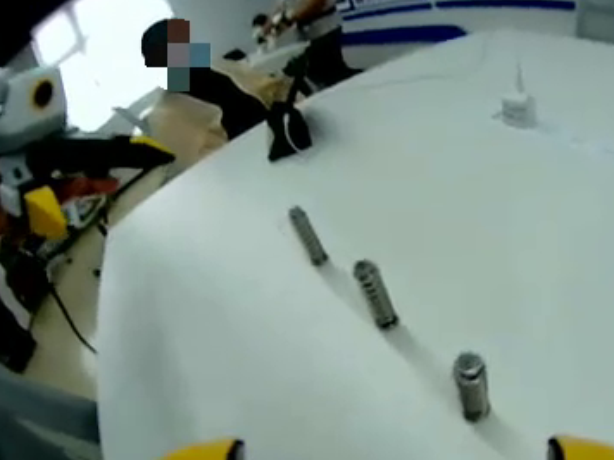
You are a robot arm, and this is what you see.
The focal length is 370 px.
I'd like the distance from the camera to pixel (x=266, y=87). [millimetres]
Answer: 1090
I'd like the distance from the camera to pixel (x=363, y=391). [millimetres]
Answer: 208
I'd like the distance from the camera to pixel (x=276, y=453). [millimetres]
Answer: 197
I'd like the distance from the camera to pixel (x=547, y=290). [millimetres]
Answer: 202
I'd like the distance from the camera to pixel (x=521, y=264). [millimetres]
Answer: 229
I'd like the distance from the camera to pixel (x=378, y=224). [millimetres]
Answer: 331
